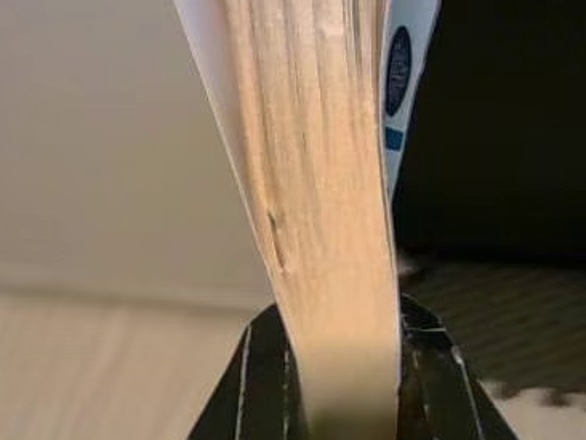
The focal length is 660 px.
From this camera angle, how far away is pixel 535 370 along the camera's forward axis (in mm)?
900

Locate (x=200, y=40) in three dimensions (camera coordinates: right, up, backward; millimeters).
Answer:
(-12, 23, -84)

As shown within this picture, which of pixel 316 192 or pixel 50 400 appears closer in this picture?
pixel 316 192

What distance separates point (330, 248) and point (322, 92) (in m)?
0.020

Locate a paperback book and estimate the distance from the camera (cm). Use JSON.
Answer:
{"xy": [316, 93], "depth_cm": 8.3}

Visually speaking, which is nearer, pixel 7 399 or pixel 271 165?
pixel 271 165

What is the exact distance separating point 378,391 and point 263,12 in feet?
0.161

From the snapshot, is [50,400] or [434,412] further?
[50,400]

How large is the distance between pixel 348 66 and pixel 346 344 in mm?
35

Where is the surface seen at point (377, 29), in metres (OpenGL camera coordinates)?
(0.011, 0.024, -0.085)

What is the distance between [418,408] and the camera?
73 millimetres

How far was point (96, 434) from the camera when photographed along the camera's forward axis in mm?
969

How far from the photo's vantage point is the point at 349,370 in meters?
0.078

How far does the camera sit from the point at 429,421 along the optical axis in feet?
0.230

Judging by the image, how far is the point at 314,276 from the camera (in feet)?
0.258

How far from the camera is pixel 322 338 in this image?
0.256ft

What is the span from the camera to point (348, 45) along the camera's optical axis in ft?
0.273
